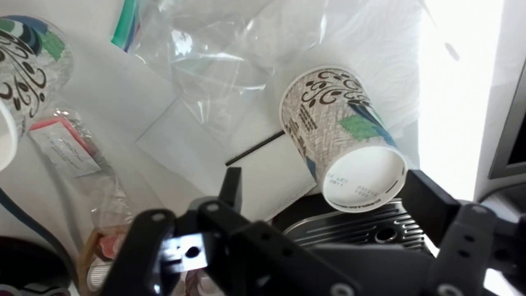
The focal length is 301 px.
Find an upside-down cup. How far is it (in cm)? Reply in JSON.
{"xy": [337, 119], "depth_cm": 22.7}
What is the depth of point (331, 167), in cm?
20.8
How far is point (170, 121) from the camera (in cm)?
30.3
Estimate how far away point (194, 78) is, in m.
0.257
